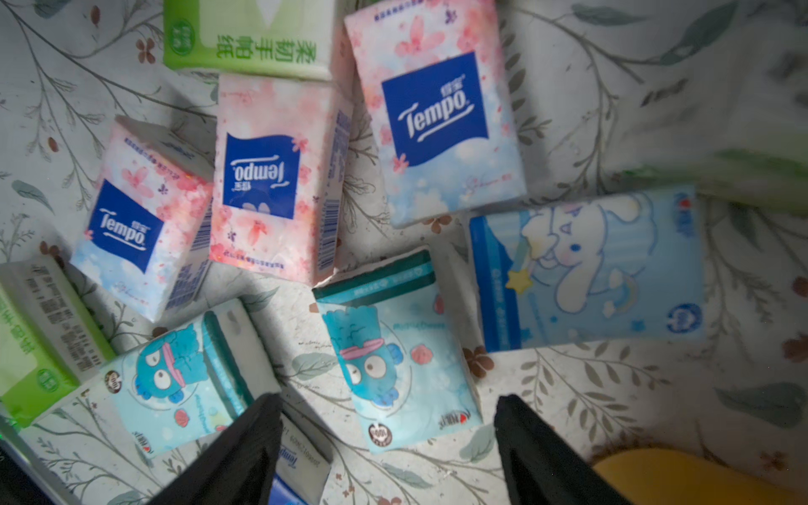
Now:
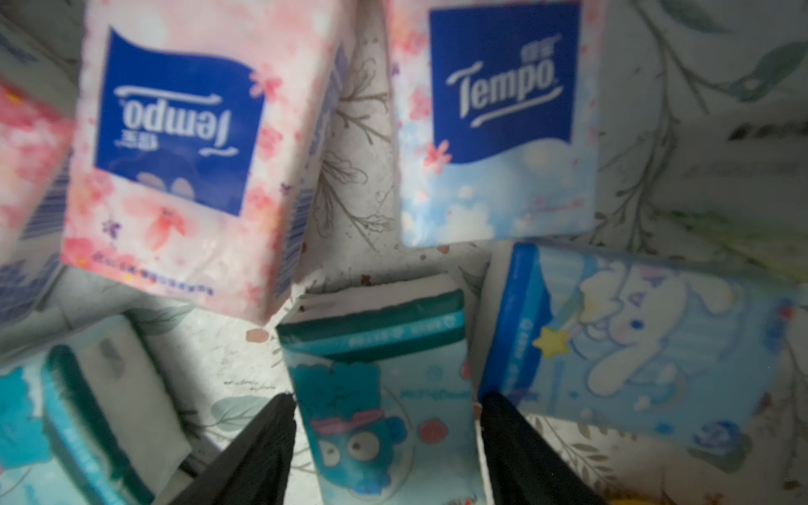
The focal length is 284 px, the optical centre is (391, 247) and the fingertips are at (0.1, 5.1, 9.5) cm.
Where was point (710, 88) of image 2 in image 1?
[642, 64]
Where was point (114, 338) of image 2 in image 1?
[234, 311]
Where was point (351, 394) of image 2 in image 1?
[361, 328]
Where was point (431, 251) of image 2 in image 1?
[425, 232]
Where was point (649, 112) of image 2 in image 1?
[588, 96]
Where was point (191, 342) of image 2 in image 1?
[277, 315]
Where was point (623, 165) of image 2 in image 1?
[574, 141]
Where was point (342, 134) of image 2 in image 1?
[355, 162]
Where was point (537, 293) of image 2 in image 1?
[494, 248]
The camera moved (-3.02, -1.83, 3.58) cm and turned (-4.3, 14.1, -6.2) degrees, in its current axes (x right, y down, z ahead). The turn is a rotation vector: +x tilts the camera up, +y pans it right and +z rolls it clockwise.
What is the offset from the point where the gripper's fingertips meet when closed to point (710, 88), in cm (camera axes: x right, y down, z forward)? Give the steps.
Match in image 1: (642, 64)
Lens distortion: small
Without the rotation = (642, 64) rotated by (4.3, -14.1, 6.2) degrees = (561, 88)
Disparity in x = 561 - 710 = -149 px
Pixels from centre = 561 - 391 = 170 px
Depth = (focal length · move right - pixels from centre · move ahead) / disparity = (284 · (-3.02) - 170 · 3.58) / (-149) = (-857.68 - 608.6) / (-149) = -1466.28 / (-149) = 9.8 cm
Right of the camera ≈ 11.1 cm
Down from the camera ≈ -5.1 cm
From the fingertips = (right, down, depth) - fingertips = (11.1, -5.1, 9.8) - (0.1, 5.1, 9.5) = (11.0, -10.2, 0.3) cm
Between the fingers? no
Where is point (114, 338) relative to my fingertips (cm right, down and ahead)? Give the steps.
Match in image 1: (234, 311)
Lens distortion: small
Without the rotation = (234, 311) rotated by (4.3, -14.1, 6.2) degrees = (123, 275)
Disparity in y = 275 - 338 = -63 px
Pixels from centre = 275 - 247 = 28 px
Depth = (focal length · move down - pixels from centre · move ahead) / disparity = (284 · (-1.83) - 28 · 3.58) / (-63) = (-519.72 - 100.24) / (-63) = -619.96 / (-63) = 9.8 cm
Right of the camera ≈ -9.6 cm
Down from the camera ≈ 3.0 cm
From the fingertips = (right, down, depth) - fingertips = (-9.6, 3.0, 9.8) - (0.1, 5.1, 9.5) = (-9.7, -2.1, 0.3) cm
Between the fingers? no
